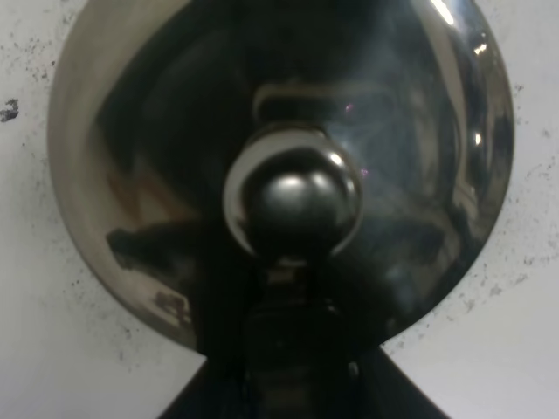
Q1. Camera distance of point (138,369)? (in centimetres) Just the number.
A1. 17.6

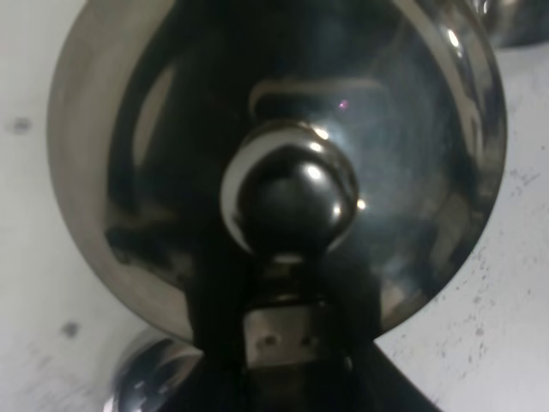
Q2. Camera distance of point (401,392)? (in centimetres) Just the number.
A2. 8.7

